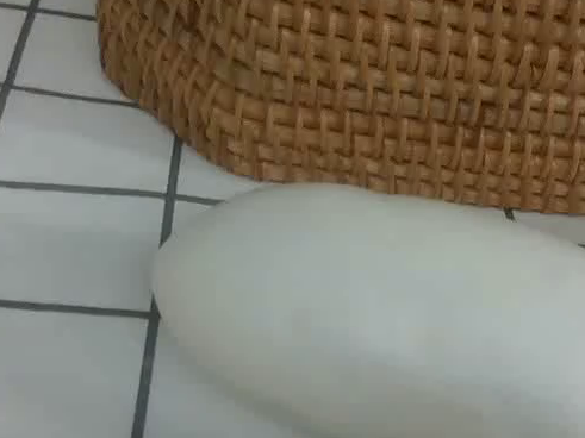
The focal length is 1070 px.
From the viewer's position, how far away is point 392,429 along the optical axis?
0.231m

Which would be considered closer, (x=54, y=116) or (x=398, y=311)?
(x=398, y=311)

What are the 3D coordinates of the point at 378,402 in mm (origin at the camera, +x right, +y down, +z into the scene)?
(18, 39, 227)

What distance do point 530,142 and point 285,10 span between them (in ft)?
0.244

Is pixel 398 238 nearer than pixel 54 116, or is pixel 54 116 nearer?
pixel 398 238

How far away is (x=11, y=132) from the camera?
0.320 m

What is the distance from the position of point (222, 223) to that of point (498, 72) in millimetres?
77

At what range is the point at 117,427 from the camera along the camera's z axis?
0.253 m

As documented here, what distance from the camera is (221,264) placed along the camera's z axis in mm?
246

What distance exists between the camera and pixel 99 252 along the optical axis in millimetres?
292

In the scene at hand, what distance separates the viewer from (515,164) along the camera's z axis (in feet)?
0.944

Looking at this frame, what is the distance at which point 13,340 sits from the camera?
26.8 cm

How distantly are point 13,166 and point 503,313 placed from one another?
0.501 ft

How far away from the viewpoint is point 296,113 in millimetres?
275

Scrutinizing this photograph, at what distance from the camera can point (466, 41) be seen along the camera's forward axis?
257 millimetres

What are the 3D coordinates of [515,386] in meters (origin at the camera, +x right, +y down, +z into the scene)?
(0.047, 0.035, 0.221)

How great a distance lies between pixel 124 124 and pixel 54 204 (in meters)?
0.038

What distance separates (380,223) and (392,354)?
0.110 feet

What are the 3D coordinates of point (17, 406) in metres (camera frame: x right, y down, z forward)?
(-0.063, 0.043, 0.254)

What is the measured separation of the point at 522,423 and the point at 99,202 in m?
0.138
